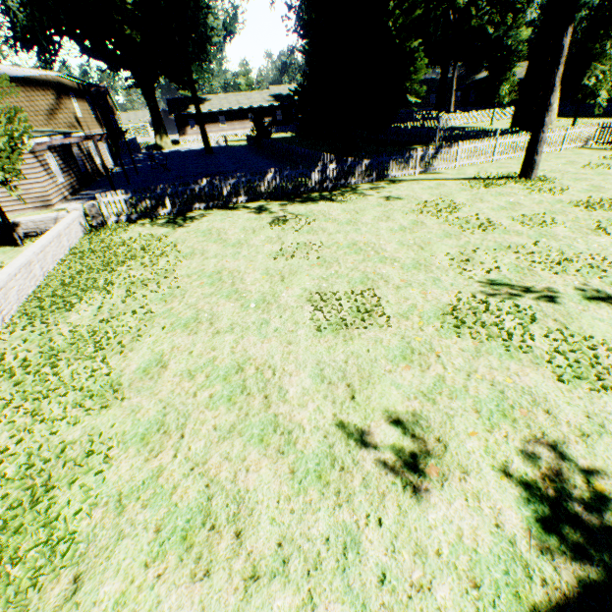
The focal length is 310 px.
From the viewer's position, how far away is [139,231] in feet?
40.6

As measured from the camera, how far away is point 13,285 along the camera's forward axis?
765 cm

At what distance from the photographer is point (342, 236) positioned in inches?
396

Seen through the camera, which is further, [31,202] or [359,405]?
[31,202]

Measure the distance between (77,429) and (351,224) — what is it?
9308mm

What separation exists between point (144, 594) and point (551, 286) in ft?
26.7

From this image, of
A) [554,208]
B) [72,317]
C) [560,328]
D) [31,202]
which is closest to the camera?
[560,328]

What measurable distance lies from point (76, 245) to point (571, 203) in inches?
694

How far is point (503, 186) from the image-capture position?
44.4 feet

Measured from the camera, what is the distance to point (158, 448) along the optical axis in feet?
13.4

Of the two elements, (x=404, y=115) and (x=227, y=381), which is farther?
(x=404, y=115)

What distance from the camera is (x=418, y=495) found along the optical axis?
3344 millimetres

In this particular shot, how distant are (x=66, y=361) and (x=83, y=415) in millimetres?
1596

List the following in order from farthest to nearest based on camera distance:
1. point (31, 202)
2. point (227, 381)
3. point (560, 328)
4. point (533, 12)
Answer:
point (533, 12) → point (31, 202) → point (560, 328) → point (227, 381)

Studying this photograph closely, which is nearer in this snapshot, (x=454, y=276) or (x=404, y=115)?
(x=454, y=276)

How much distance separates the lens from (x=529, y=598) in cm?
261

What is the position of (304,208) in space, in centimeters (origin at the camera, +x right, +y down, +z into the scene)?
(-9, -407, 1315)

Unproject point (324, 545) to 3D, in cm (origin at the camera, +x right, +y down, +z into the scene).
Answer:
(18, 231, 303)

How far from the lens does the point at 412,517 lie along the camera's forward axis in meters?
3.18

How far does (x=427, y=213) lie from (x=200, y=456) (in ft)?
34.4

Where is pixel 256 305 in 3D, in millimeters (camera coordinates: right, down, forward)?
(-1083, -24, 6905)

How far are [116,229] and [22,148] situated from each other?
12.6 ft

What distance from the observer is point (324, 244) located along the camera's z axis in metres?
9.60
